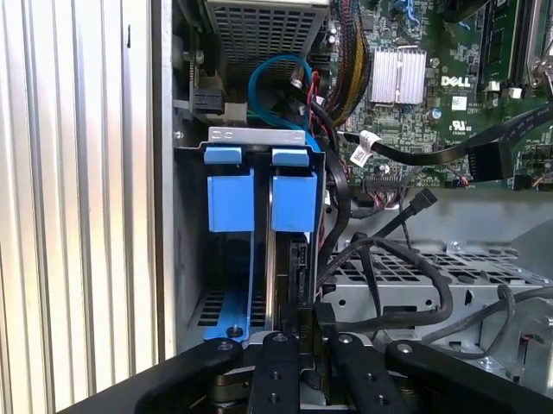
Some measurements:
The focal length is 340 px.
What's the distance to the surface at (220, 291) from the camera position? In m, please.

0.268 m

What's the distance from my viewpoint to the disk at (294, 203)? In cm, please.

16.0 cm

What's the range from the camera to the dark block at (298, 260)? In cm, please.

17.0 cm

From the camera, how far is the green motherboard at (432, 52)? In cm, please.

28.5 cm

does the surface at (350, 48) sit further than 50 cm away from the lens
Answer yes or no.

no

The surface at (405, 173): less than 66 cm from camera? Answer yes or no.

yes

